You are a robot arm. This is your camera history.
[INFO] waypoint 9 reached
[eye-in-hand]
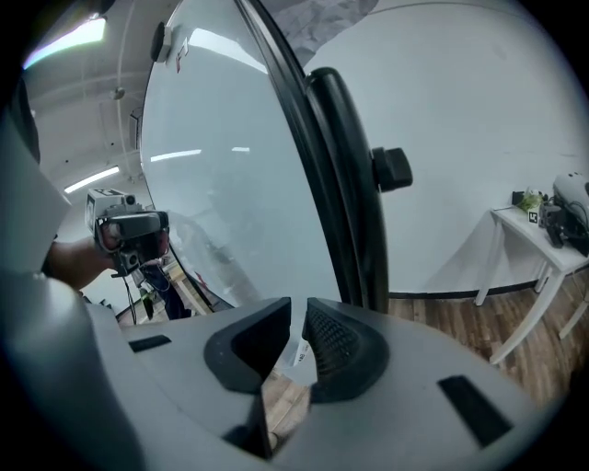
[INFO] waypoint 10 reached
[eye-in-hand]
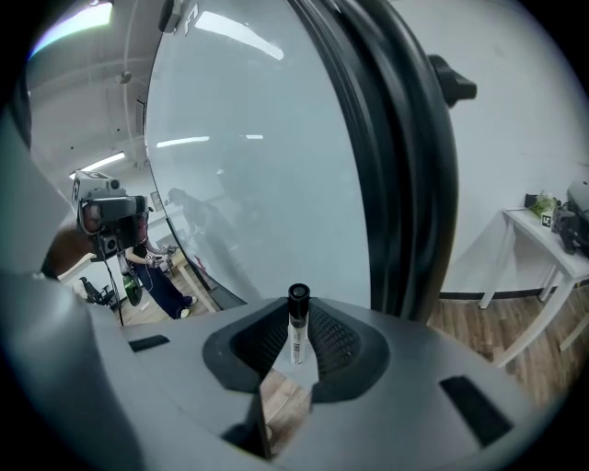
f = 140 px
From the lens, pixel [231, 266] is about 0.242 m away.
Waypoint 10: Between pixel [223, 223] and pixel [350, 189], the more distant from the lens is pixel [223, 223].
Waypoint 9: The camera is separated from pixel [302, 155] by 0.081 m.
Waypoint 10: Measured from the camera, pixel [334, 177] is 0.070 m away.
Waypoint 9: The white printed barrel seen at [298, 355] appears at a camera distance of 0.146 m.
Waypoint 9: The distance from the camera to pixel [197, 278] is 0.609 m.
